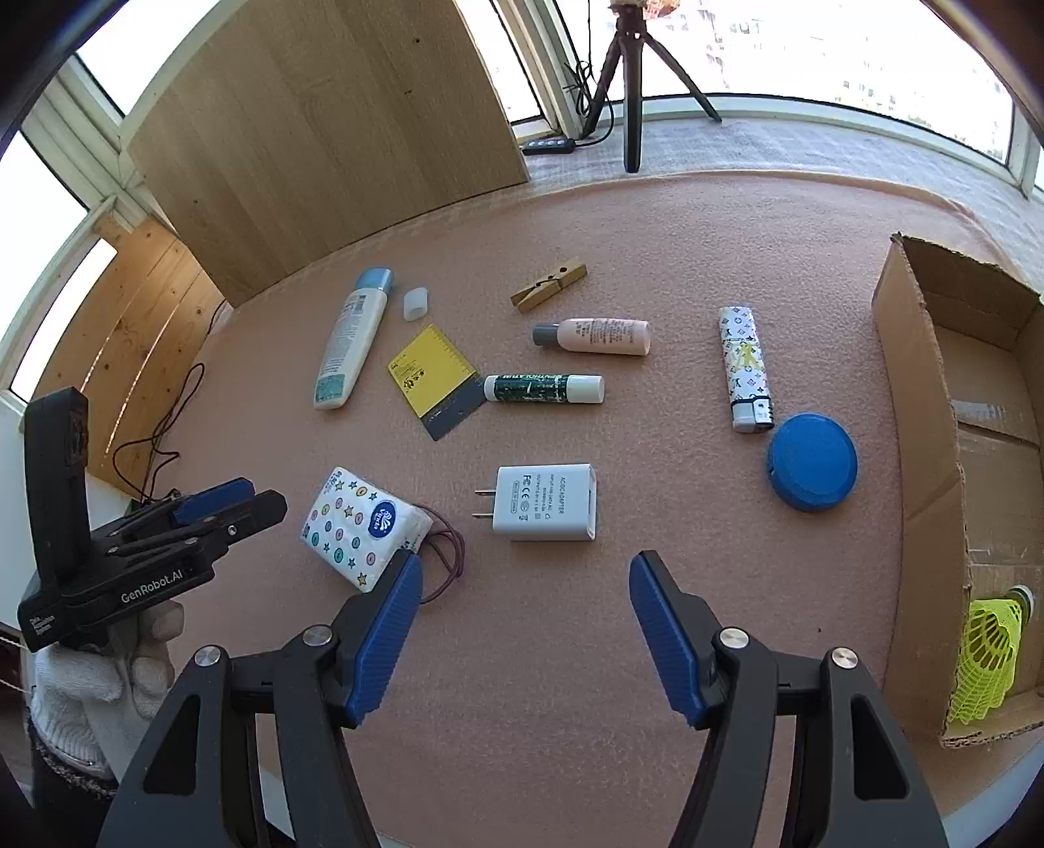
[request] How wide do my fingers need to spread to hold the white charger at (x=538, y=501)?
1) 4.9 cm 2) 8.0 cm
[reply] 1
[request] Estimate the camera's range to the white charger at (x=538, y=501).
1) 41.5 cm 2) 18.9 cm 3) 61.5 cm 4) 28.0 cm
[reply] 2
[request] In terms of depth, which comes first from the camera: the small pink bottle at (x=578, y=334) or the patterned lighter at (x=744, y=366)?
1) the patterned lighter 2) the small pink bottle
[reply] 1
